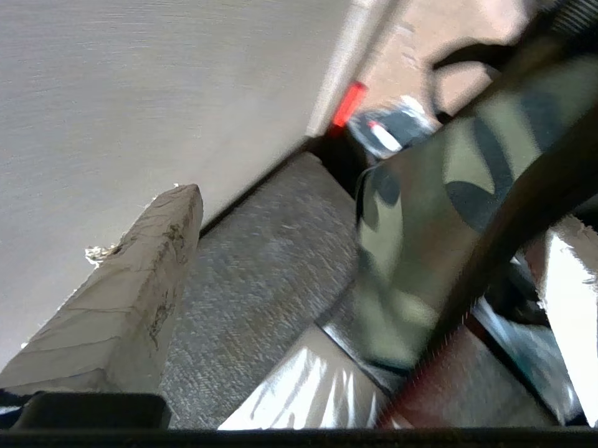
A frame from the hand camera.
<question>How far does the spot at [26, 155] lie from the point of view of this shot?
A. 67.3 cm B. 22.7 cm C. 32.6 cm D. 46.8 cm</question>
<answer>B</answer>
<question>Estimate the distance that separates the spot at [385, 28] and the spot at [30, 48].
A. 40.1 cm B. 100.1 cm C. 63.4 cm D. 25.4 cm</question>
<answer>A</answer>
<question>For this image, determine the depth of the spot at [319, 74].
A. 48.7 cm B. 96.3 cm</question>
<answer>A</answer>
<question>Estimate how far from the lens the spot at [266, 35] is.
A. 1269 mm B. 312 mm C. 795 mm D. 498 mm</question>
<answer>B</answer>
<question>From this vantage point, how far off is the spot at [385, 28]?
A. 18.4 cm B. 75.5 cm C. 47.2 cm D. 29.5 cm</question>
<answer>C</answer>
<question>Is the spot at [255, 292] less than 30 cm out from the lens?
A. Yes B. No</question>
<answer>B</answer>
